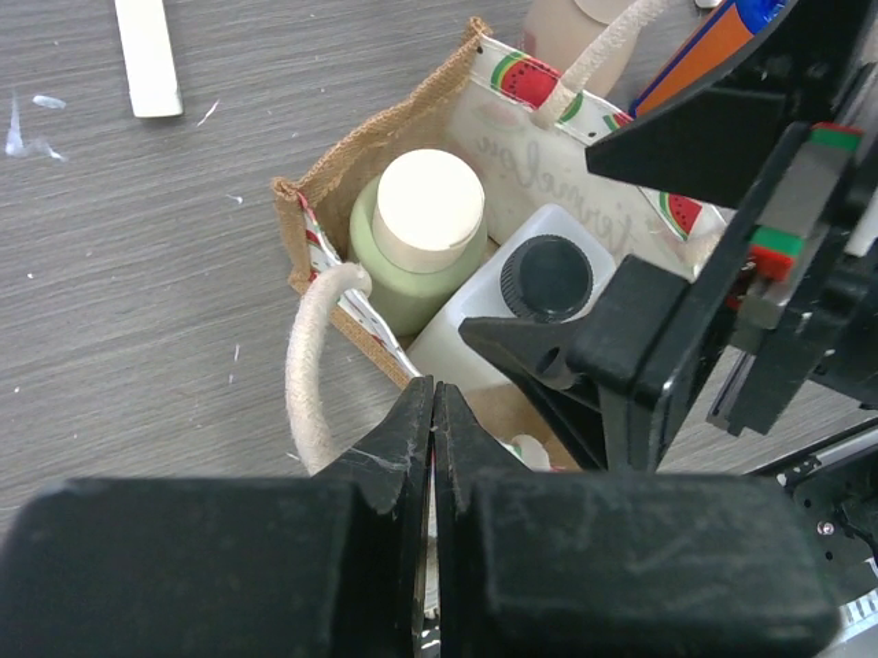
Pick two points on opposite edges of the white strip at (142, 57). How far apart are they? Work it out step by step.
True size ≈ 2.9 cm
Edges: (125, 61), (171, 53)
Apparent size = √((171 - 125)² + (61 - 53)²) = 47 px
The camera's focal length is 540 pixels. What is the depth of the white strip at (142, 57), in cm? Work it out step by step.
Distance = focal length × true size / apparent size = 540 × 2.9 / 47 = 33.3 cm
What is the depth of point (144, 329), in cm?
34.7
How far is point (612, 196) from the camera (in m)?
0.313
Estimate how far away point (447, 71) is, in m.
0.254
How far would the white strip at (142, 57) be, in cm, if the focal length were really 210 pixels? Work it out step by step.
Distance = focal length × true size / apparent size = 210 × 2.9 / 47 = 13.0 cm
